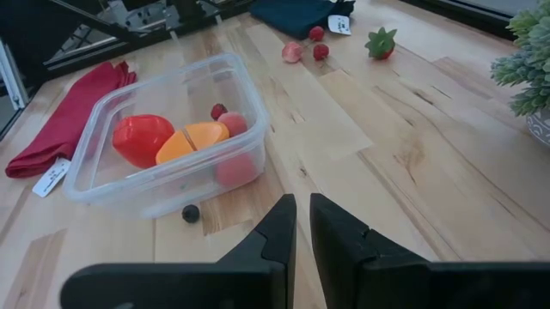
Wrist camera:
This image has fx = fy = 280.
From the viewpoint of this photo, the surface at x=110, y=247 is 10 in away.
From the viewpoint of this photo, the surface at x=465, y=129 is 10 in away.
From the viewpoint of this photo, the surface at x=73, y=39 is 25 in away.
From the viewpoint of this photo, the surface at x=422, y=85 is 12 in away.
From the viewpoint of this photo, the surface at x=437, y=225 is 8 in away.
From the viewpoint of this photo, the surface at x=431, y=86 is 12 in away.
